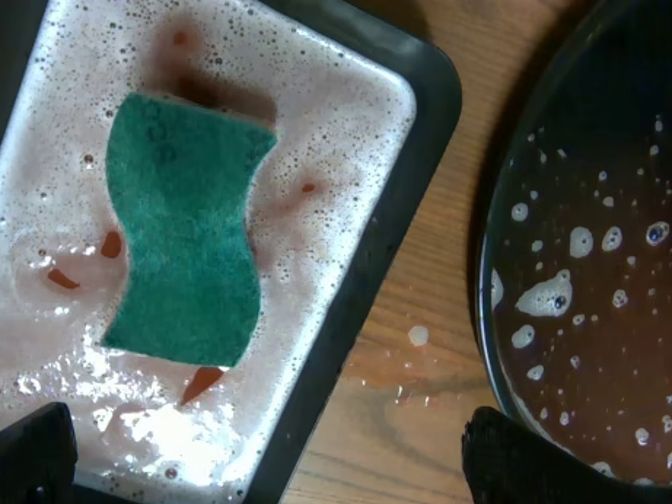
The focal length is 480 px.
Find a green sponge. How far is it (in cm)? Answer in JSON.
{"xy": [187, 152], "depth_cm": 19.7}
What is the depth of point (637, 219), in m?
0.269
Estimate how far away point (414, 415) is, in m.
0.283
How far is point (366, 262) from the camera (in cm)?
24.0
